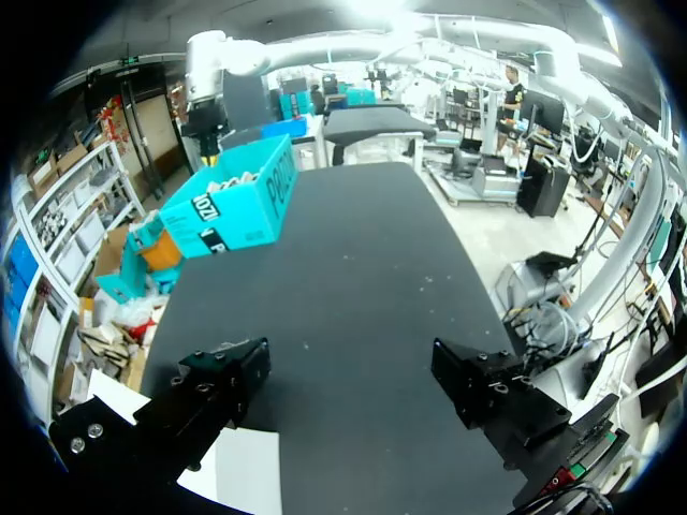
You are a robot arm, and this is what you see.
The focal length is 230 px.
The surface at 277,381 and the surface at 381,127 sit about 1.41m from each other.
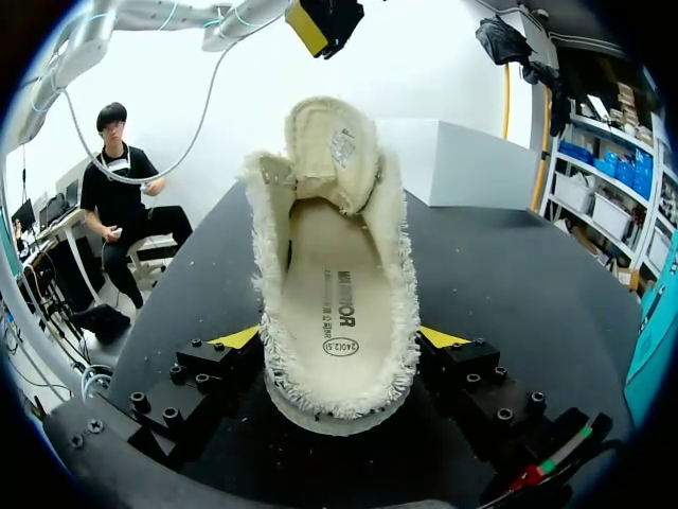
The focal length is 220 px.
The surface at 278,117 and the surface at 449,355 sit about 1.55m from each other.
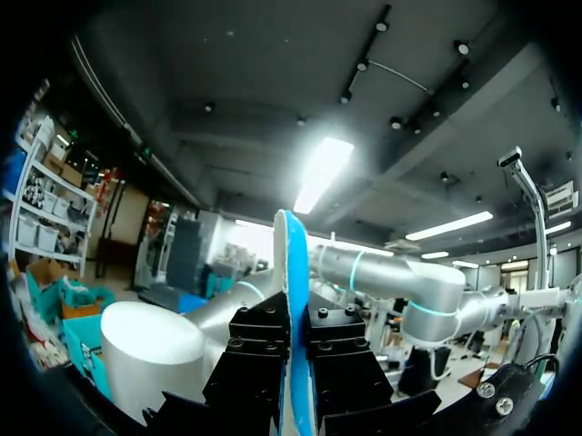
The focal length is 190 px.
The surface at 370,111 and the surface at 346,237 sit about 3.18m from each other.
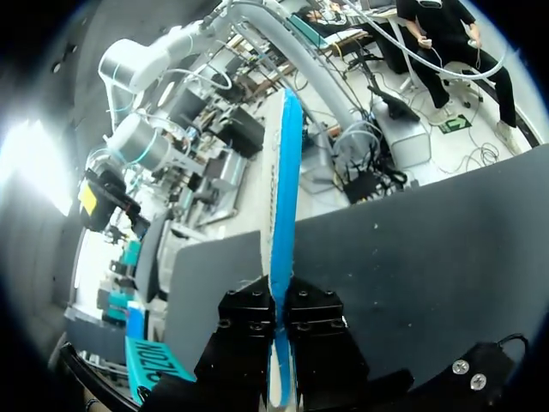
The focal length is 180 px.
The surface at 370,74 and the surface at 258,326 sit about 1.19m from each other.
